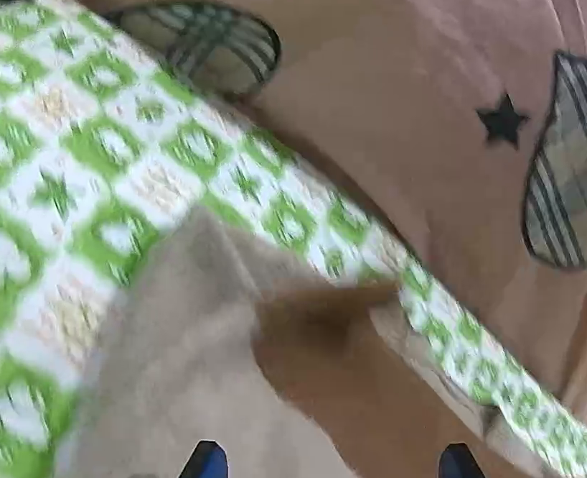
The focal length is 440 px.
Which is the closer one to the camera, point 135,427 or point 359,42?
point 135,427

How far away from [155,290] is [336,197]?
202 mm

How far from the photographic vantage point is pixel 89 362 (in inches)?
6.26

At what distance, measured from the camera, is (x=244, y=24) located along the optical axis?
0.29 m

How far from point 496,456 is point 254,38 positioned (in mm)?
363

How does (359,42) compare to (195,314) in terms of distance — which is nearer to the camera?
(195,314)

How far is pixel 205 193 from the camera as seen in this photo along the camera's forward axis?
25.8cm

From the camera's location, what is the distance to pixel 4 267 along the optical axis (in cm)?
15.5

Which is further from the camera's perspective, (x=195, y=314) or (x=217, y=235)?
(x=217, y=235)

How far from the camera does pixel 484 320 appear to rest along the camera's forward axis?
409 millimetres

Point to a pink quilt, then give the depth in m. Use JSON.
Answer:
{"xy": [414, 69], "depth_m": 0.291}

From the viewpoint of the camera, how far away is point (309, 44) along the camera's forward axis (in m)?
0.29

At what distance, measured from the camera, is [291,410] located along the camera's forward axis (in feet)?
0.62

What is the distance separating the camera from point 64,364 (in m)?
0.15

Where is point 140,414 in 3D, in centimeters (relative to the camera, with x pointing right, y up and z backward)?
(-5.5, -5.9, -14.0)

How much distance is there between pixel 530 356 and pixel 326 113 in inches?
13.39

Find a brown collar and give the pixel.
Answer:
(342, 400)

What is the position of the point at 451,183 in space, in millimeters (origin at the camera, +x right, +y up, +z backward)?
(124, 48, -337)

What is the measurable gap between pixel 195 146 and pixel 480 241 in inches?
9.74
